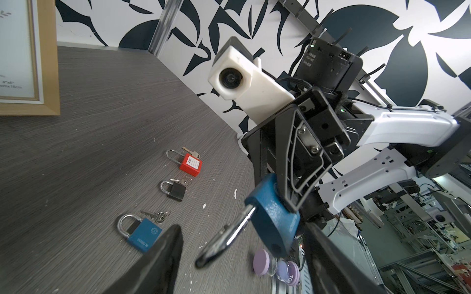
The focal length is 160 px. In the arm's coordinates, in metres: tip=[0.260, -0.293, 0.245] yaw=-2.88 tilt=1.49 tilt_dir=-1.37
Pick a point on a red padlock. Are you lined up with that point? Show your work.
Red padlock: pixel (190, 165)
Where the gripper would land, going straight down: (239, 235)
Gap right in the image ≈ 0.004 m
Gap up in the image ≈ 0.250 m
Image right, in the arm's axes = (cos(yaw), sin(yaw)) = (cos(-2.88), sin(-2.88)) = (-0.966, -0.259)
Image up, in the arm's axes = (-sin(yaw), cos(yaw)) = (0.259, -0.966)
Move = gap right × image right + gap up × image up = 0.004 × (-0.966, -0.259) + 0.250 × (0.259, -0.966) = (0.061, -0.243) m
New position = tip + move = (0.260, -0.293) + (0.061, -0.243) = (0.321, -0.536) m
Distance to move = √(0.061² + (-0.243)²) = 0.251 m
Lined up (within 0.02 m)? 0.251 ≥ 0.02, so no
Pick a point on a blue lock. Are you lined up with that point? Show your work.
Blue lock: pixel (141, 238)
Where the gripper would land, going straight down: (239, 235)
Gap right in the image ≈ -0.027 m
Gap up in the image ≈ 0.085 m
Image right, in the arm's axes = (cos(yaw), sin(yaw)) = (cos(-2.88), sin(-2.88)) = (-0.966, -0.259)
Image up, in the arm's axes = (-sin(yaw), cos(yaw)) = (0.259, -0.966)
Move = gap right × image right + gap up × image up = -0.027 × (-0.966, -0.259) + 0.085 × (0.259, -0.966) = (0.048, -0.075) m
New position = tip + move = (0.260, -0.293) + (0.048, -0.075) = (0.308, -0.368) m
Distance to move = √(0.048² + (-0.075)²) = 0.089 m
Lined up (within 0.02 m)? 0.089 ≥ 0.02, so no
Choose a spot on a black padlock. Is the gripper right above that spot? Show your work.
Black padlock: pixel (177, 190)
Where the gripper would land, going straight down: (239, 235)
Gap right in the image ≈ -0.003 m
Gap up in the image ≈ 0.184 m
Image right, in the arm's axes = (cos(yaw), sin(yaw)) = (cos(-2.88), sin(-2.88)) = (-0.966, -0.259)
Image up, in the arm's axes = (-sin(yaw), cos(yaw)) = (0.259, -0.966)
Move = gap right × image right + gap up × image up = -0.003 × (-0.966, -0.259) + 0.184 × (0.259, -0.966) = (0.051, -0.177) m
New position = tip + move = (0.260, -0.293) + (0.051, -0.177) = (0.311, -0.470) m
Distance to move = √(0.051² + (-0.177)²) = 0.184 m
Lined up (within 0.02 m)? 0.184 ≥ 0.02, so no
